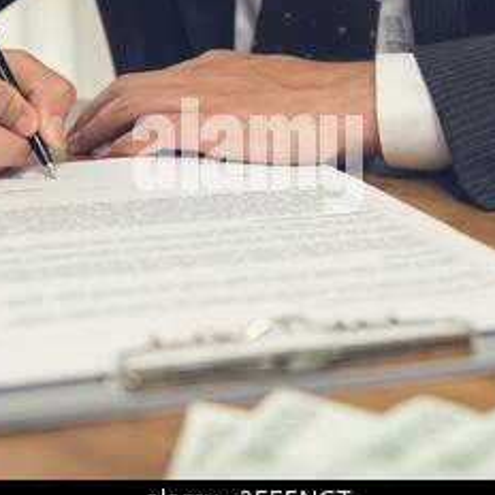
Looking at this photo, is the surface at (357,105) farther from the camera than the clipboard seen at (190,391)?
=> Yes.
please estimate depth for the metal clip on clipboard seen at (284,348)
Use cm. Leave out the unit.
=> 52.5
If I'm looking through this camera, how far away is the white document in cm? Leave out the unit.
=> 61.0
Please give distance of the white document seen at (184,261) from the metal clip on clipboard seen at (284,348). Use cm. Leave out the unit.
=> 9.4
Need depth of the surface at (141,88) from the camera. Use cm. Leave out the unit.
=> 83.9
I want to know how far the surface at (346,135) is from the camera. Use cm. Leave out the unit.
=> 80.8
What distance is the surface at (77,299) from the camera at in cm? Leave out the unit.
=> 57.0
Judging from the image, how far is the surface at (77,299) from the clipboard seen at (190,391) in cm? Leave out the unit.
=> 6.8
